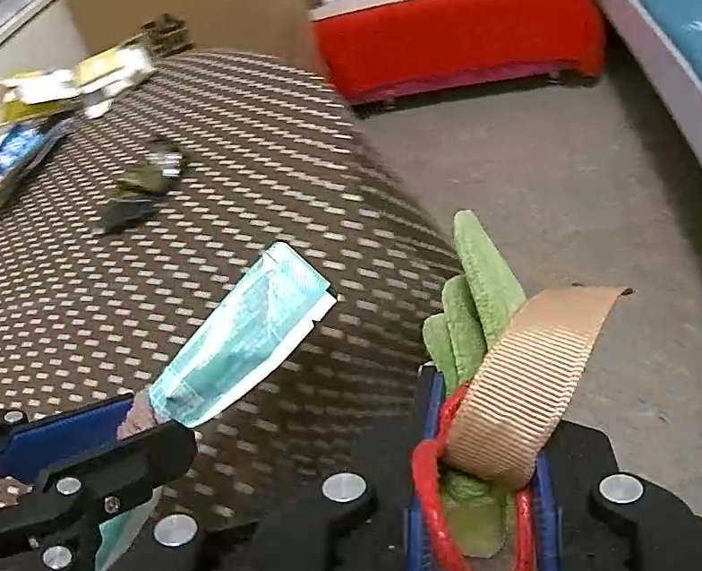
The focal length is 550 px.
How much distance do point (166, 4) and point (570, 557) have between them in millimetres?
1222

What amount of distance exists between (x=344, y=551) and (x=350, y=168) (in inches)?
9.23

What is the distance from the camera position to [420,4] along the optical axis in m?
1.314

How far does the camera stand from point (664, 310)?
0.921 metres

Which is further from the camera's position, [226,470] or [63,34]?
[63,34]

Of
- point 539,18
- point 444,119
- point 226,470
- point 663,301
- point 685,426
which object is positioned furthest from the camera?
point 444,119

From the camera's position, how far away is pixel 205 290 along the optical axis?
26.1cm

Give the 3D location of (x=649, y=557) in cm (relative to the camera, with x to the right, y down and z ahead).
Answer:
(3.6, 3.6, 5.7)

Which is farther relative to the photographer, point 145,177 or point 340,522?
point 145,177

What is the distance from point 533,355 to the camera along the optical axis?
0.296ft

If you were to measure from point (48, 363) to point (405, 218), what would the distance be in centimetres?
21.2

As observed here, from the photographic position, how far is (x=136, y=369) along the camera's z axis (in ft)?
0.796

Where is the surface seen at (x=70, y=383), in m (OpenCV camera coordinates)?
(-0.145, 0.050, 0.253)

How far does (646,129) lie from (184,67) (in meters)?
1.226

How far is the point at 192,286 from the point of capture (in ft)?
0.876

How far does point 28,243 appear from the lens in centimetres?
35.8

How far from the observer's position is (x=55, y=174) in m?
0.417

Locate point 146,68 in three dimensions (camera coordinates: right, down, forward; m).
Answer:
(-0.204, -0.196, 0.473)

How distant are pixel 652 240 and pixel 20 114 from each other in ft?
3.669

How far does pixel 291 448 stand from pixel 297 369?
1.22 inches

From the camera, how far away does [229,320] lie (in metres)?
0.177

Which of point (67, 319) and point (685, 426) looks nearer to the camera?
point (67, 319)

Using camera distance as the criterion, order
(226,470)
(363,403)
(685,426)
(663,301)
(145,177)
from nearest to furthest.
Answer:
(226,470) → (363,403) → (145,177) → (685,426) → (663,301)
